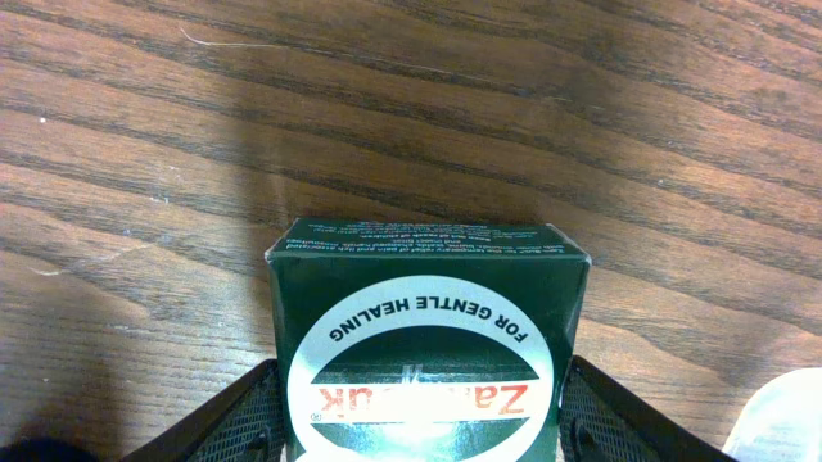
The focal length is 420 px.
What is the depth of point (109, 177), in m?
0.097
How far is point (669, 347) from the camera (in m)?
0.118
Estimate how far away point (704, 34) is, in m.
0.095
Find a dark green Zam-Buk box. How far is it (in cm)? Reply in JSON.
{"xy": [427, 309], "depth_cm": 8.0}
